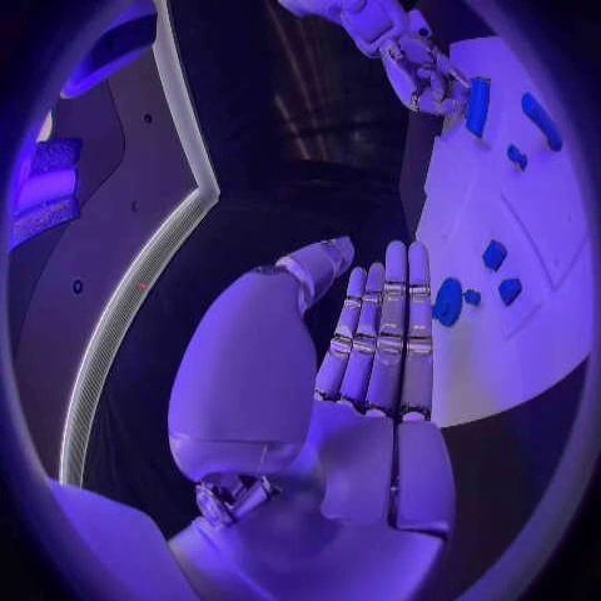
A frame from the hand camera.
(1) Is pixel (199, 291) at a shallower depth than pixel (441, 259)? Format: JSON
Solution: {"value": false}
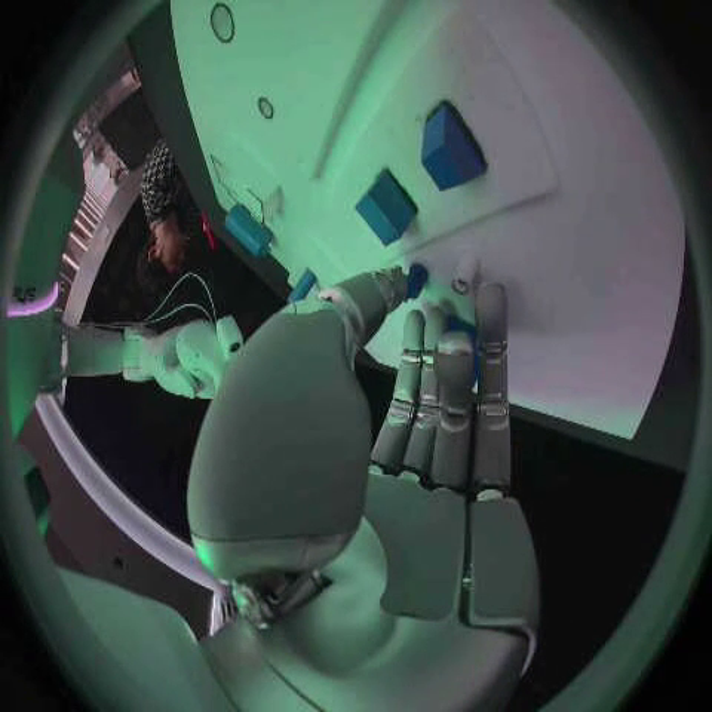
(2) Is pixel (377, 248) at a shallower depth than pixel (257, 242)? Format: JSON
Solution: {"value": true}
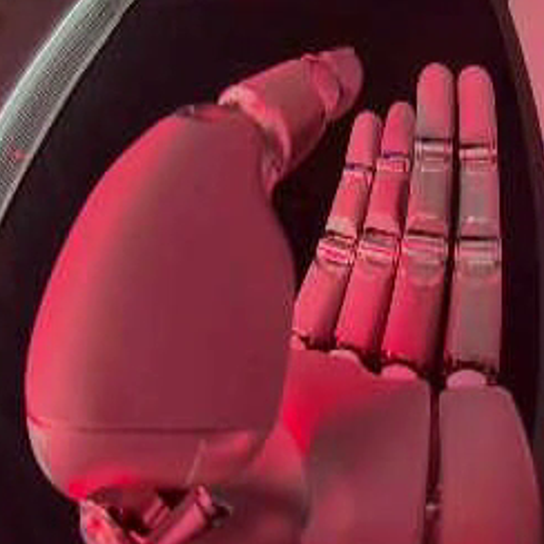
(3) Is pixel (195, 74) at a shallower depth than pixel (79, 92)? Format: JSON
Solution: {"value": true}
